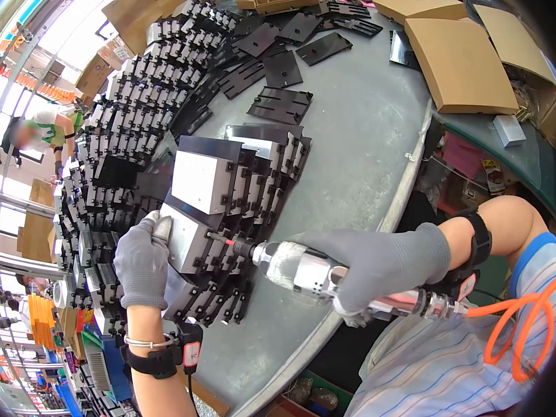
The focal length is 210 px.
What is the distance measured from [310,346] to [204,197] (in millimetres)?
292

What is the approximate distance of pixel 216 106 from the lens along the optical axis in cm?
50.4

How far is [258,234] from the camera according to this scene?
12.81 inches

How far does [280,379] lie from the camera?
30.0 cm

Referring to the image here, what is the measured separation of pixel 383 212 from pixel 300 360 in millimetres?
285

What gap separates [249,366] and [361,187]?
0.38 metres

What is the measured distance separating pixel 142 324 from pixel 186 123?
50.9 cm

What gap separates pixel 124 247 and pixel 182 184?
107mm

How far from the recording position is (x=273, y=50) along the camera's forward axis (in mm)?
467

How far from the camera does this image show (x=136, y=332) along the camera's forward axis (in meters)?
0.15

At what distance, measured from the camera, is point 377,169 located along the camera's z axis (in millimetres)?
325

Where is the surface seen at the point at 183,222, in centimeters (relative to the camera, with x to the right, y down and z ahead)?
(-11.1, 1.7, 23.5)

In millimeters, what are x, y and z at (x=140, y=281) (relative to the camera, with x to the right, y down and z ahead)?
(-137, 75, 174)

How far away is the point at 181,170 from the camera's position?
0.821ft

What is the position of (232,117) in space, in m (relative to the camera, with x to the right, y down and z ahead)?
(-0.105, -0.218, 0.470)

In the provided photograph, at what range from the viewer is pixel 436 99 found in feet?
0.94

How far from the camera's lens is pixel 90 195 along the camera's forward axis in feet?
1.40

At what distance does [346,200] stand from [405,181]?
11.2 cm
